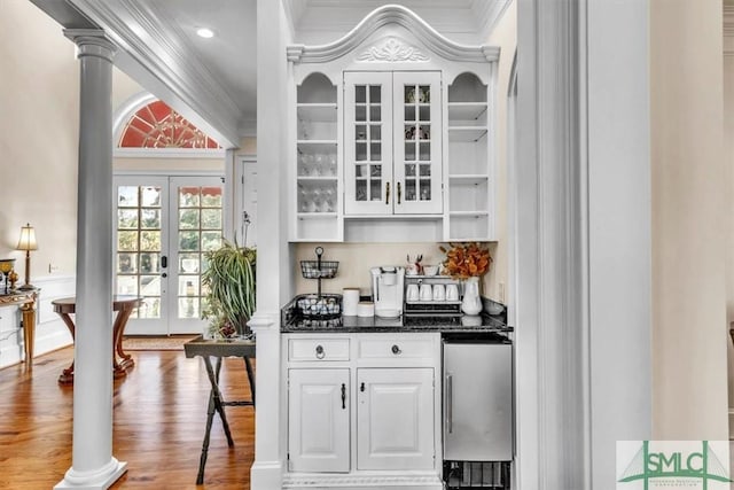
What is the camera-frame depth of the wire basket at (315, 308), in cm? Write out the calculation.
Edge pixels: (294, 307), (341, 308)
Real size across the line of sight ≈ 30.5 cm
Size in the image = √((341 − 294)² + (308 − 307)²) = 47 px
Focal length ≈ 430 px
Depth = focal length × real size / size in the image = 430 × 30.5 / 47 = 279.0 cm
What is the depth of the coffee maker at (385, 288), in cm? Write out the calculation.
Edge pixels: (387, 266), (387, 318)
Real size across the line of sight ≈ 33.9 cm
Size in the image = 318 − 266 = 52 px
Depth = focal length × real size / size in the image = 430 × 33.9 / 52 = 280.3 cm
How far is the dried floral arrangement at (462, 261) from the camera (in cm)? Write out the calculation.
Edge pixels: (442, 261), (492, 261)
Real size across the line of sight ≈ 32.2 cm
Size in the image = 492 − 442 = 50 px
Depth = focal length × real size / size in the image = 430 × 32.2 / 50 = 276.9 cm
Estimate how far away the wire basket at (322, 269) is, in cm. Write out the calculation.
Edge pixels: (300, 268), (338, 269)
Real size across the line of sight ≈ 25.4 cm
Size in the image = √((338 − 300)² + (269 − 268)²) = 38 px
Depth = focal length × real size / size in the image = 430 × 25.4 / 38 = 287.4 cm
